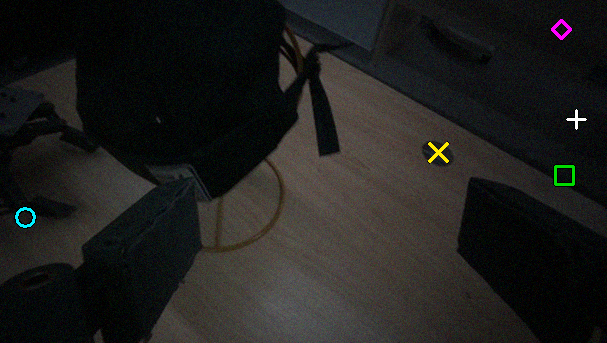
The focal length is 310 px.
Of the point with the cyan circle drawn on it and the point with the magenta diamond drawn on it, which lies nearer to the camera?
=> The point with the cyan circle drawn on it, I think.
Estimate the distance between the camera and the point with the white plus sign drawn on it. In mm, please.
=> About 1558 millimeters.
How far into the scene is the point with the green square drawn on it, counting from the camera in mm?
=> The point with the green square drawn on it sits about 1316 millimeters away.
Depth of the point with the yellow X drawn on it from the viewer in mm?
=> Its depth is about 475 millimeters.
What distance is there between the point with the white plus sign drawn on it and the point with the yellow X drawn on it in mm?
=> About 1616 millimeters.
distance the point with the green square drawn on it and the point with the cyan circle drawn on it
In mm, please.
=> Approximately 1729 millimeters.
